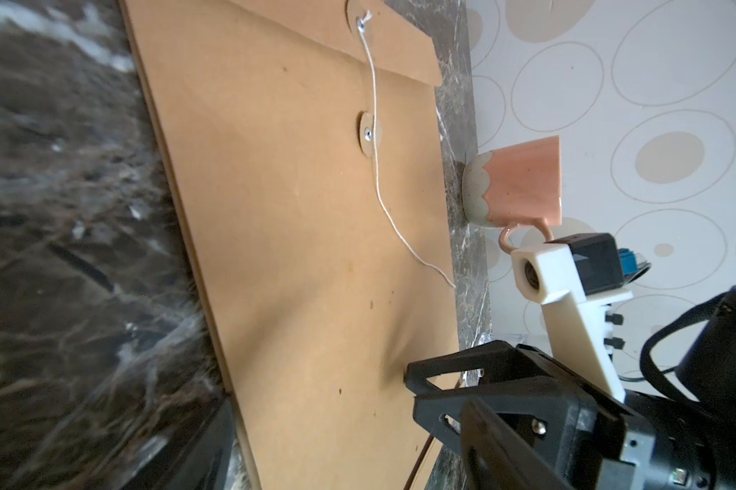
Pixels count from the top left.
To touch the orange mug at <511, 178>, the robot must shift its gripper 180 mm to the right, 18 mm up and 242 mm forward.
